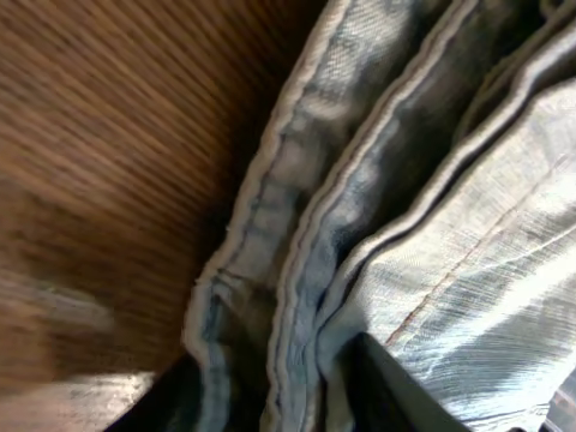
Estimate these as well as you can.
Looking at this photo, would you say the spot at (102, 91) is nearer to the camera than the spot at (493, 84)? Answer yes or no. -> yes
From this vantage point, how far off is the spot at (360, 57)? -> 7.3 centimeters
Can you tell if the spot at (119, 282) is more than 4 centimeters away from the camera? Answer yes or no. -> yes
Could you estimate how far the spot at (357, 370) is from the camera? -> 8.3 centimeters
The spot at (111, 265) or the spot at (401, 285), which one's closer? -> the spot at (111, 265)
